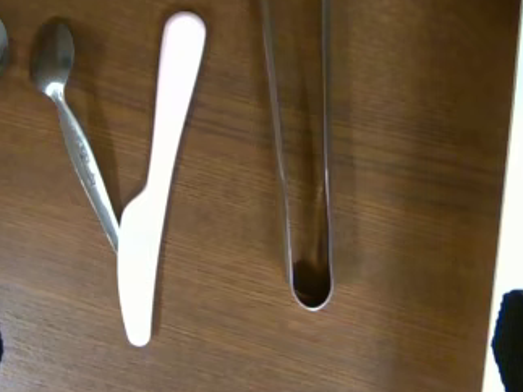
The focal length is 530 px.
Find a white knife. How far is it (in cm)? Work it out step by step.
Position in the image: (143, 216)
Edges: (126, 329), (184, 12)
Size in pixels = sqrt((184 - 126)^2 + (329 - 12)^2) = 322 px
True size: about 17.0 cm
Depth = focal length * true size / size in pixels = 530 * 17.0 / 322 = 28.0 cm
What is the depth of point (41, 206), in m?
0.282
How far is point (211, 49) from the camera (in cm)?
27.9
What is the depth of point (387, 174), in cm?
27.0
